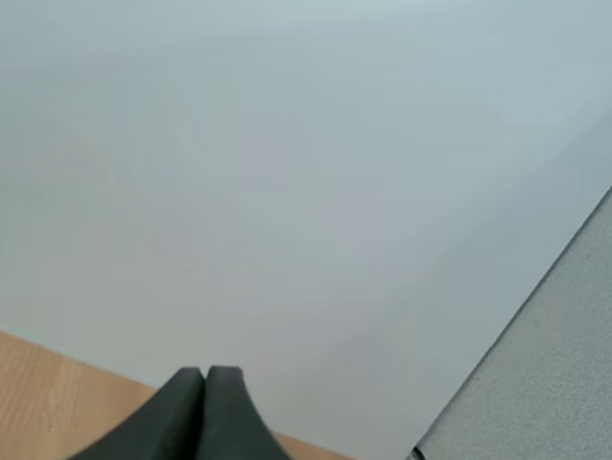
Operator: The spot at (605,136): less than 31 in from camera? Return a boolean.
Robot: true
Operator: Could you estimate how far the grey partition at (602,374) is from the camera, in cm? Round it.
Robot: about 48 cm
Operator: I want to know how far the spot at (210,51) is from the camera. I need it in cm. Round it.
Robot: about 44 cm
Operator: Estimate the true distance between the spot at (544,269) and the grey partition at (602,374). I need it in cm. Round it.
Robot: about 13 cm
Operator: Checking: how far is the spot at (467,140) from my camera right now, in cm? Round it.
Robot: about 51 cm
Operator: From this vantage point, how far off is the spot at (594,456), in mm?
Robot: about 463 mm
